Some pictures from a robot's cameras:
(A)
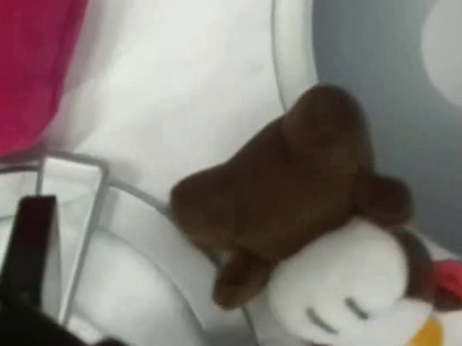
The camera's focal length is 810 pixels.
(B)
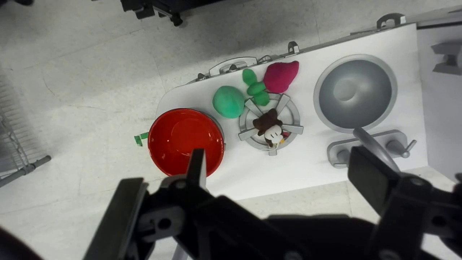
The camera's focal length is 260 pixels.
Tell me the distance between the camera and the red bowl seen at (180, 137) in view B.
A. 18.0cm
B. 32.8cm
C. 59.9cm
C. 59.9cm
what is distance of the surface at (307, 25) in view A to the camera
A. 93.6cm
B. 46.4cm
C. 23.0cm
C. 23.0cm
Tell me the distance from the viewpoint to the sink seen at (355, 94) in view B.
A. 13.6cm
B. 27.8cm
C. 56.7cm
C. 56.7cm
